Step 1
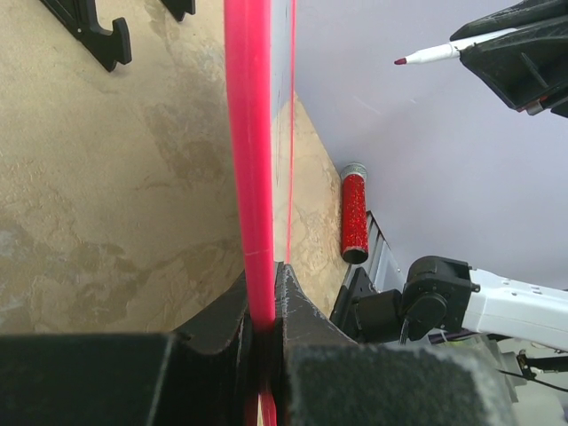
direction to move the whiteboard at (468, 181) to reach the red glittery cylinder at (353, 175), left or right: left
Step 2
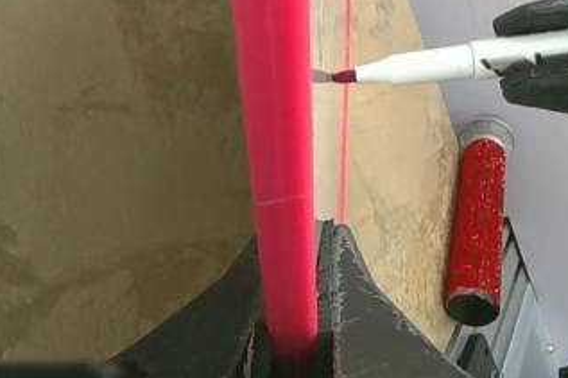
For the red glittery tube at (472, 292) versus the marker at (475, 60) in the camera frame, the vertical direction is down.
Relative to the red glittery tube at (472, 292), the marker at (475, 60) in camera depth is closer.
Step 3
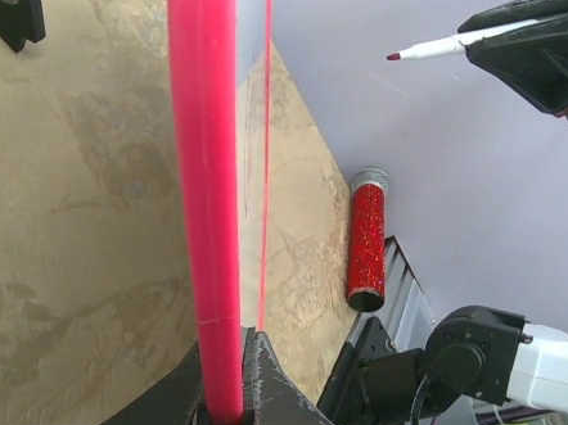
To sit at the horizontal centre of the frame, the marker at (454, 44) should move left.
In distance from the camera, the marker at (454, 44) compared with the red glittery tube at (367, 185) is closer.
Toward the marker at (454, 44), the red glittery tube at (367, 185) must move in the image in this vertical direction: up.
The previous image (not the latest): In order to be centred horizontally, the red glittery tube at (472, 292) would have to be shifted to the left.
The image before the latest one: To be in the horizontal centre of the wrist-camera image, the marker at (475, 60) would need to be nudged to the left.
